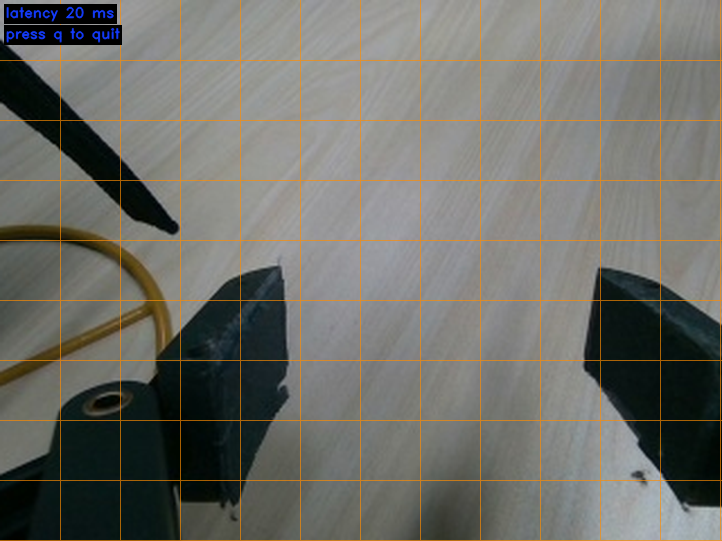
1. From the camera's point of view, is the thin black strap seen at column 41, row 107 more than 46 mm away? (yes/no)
Yes.
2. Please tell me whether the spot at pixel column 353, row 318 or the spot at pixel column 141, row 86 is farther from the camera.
The spot at pixel column 141, row 86.
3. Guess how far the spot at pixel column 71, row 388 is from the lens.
About 171 mm.
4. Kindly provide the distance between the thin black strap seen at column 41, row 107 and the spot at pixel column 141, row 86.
About 210 mm.
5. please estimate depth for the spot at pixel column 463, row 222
About 195 mm.
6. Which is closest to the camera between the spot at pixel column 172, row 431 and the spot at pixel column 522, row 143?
The spot at pixel column 172, row 431.
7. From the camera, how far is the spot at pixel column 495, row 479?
About 138 mm.
